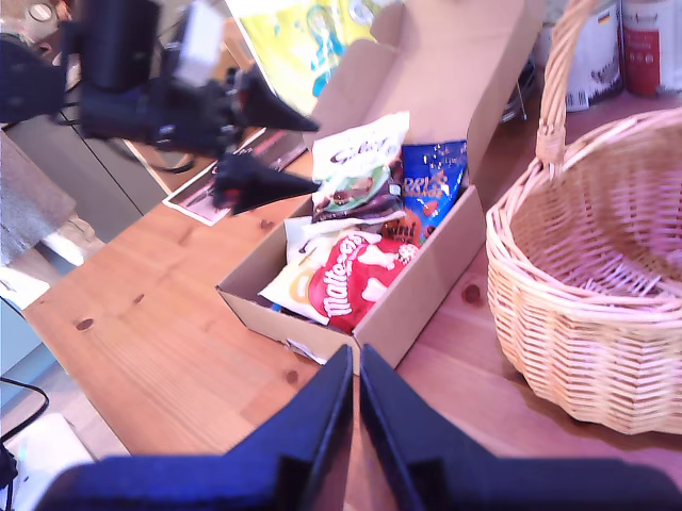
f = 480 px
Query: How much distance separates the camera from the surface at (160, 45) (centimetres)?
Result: Approximately 35.8 cm.
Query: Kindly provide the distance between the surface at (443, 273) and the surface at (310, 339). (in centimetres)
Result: ~13.6 cm
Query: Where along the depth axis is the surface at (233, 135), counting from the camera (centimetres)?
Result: I'd estimate 42.4 cm.
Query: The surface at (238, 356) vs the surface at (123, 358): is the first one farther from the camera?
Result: no
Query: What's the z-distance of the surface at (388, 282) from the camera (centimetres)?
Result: Approximately 43.3 cm.
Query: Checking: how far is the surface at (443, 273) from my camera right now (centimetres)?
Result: That's 44.2 cm.
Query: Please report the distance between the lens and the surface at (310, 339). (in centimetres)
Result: Approximately 41.3 cm.
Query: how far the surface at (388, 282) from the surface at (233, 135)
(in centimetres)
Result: ~18.8 cm
